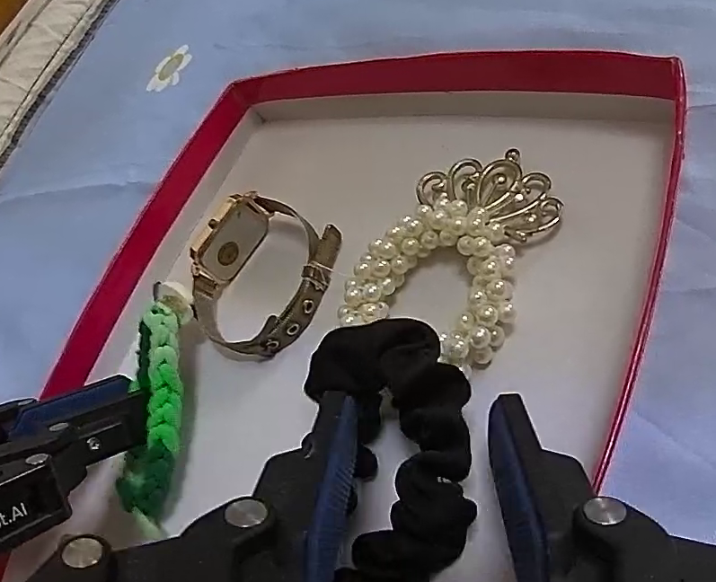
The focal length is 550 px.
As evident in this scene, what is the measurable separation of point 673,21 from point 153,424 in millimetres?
244

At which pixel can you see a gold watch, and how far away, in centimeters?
(258, 269), 22.1 centimeters

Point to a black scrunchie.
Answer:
(411, 476)

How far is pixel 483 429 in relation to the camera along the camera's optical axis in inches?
5.68

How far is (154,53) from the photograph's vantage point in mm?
408

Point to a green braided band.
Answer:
[154, 413]

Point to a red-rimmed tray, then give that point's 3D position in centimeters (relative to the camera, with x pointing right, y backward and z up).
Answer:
[658,260], at (7.1, -11.8, 0.7)

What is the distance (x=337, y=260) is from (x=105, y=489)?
0.139 m

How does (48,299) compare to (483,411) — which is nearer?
(483,411)

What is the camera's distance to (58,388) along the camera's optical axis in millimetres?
217

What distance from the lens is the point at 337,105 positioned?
23.8 centimetres

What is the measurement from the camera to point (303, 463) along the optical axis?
3.94 inches

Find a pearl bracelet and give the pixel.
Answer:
[455,269]

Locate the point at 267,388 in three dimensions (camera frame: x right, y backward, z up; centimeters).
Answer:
(-3.2, -18.9, -3.4)

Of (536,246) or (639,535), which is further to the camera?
(536,246)

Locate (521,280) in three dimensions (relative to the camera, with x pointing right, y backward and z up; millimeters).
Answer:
(48, -159, 3)

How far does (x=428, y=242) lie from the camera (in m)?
0.174

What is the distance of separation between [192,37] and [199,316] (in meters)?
0.272

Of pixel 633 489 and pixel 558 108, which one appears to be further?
pixel 558 108

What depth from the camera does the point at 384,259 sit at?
17.8 cm

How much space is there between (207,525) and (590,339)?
108 millimetres

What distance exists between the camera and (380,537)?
126 mm
